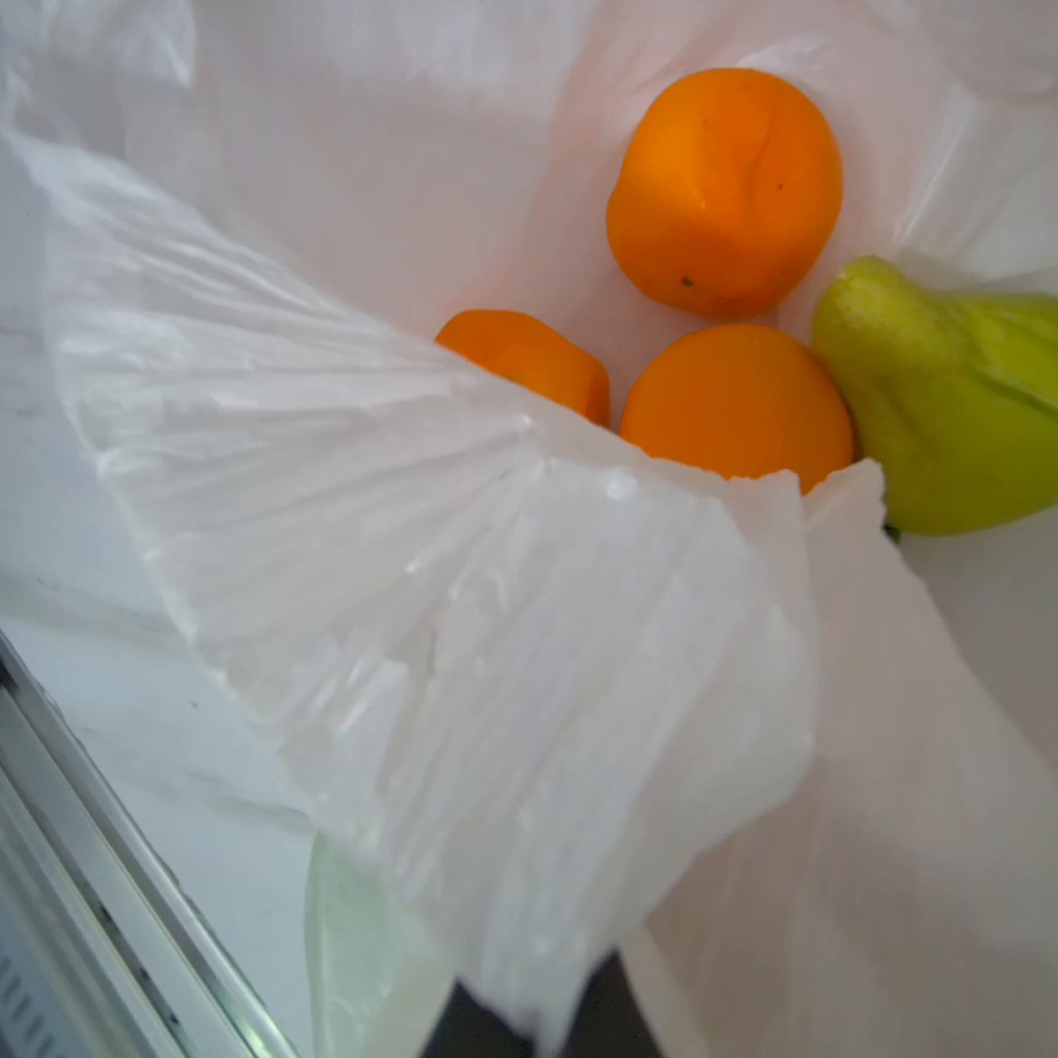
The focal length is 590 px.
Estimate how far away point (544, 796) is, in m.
0.082
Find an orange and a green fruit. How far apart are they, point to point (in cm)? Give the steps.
Orange: pixel (729, 189), depth: about 17.3 cm
Green fruit: pixel (982, 383), depth: about 15.2 cm
Gap across the image: about 8.2 cm
Depth gap = 17.3 - 15.2 = 2.1 cm
Total distance = sqrt(gap across the image^2 + depth gap^2) = sqrt(8.2^2 + 2.1^2) = 8.5 cm
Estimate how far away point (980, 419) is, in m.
0.153
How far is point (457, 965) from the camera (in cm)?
6.3
